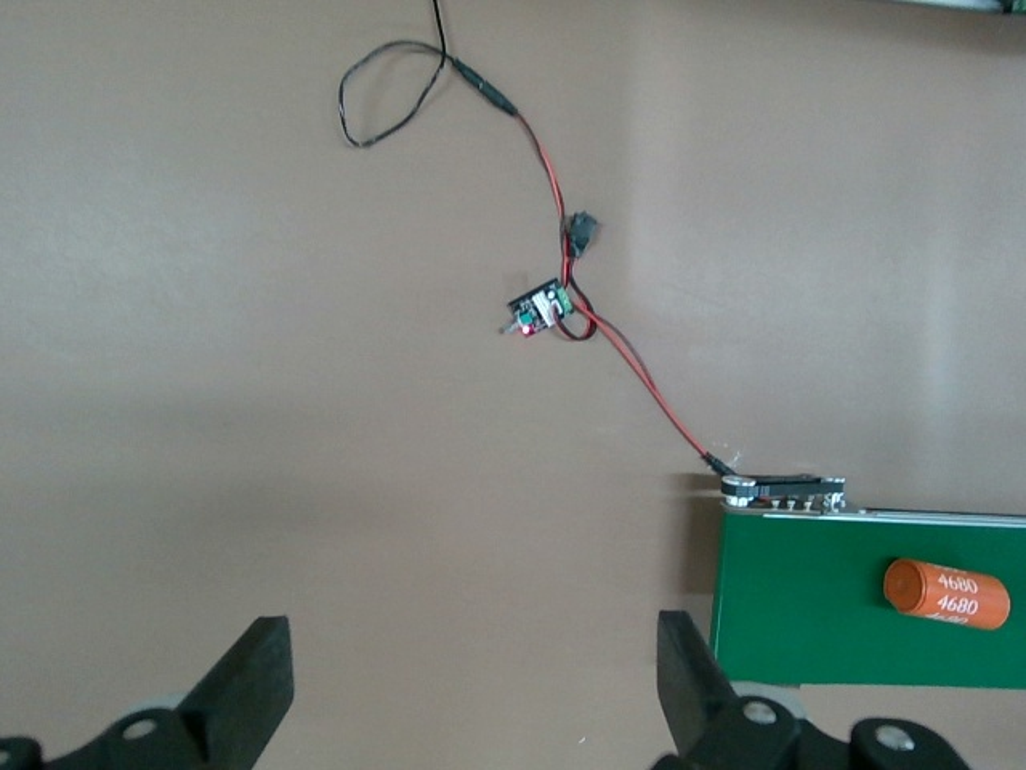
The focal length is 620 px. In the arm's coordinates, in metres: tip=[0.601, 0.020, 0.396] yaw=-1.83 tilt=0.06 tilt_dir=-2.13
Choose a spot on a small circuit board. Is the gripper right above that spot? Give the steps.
Small circuit board: at (536, 312)
Where the gripper would land: (481, 414)
Gap right in the picture ≈ 0.050 m
Gap up in the picture ≈ 0.091 m
Picture right, in the arm's axes = (cos(yaw), sin(yaw)) = (cos(-1.83), sin(-1.83)) = (-0.256, -0.967)
Picture up, in the arm's axes = (-sin(yaw), cos(yaw)) = (0.967, -0.256)
Move = gap right · picture right + gap up · picture up = 0.050 · (-0.256, -0.967) + 0.091 · (0.967, -0.256) = (0.075, -0.072) m
Target = tip + move = (0.601, 0.020) + (0.075, -0.072) = (0.676, -0.052) m
Distance to move = √(0.075² + (-0.072)²) = 0.104 m
Lined up (within 0.02 m)? 0.104 ≥ 0.02, so no
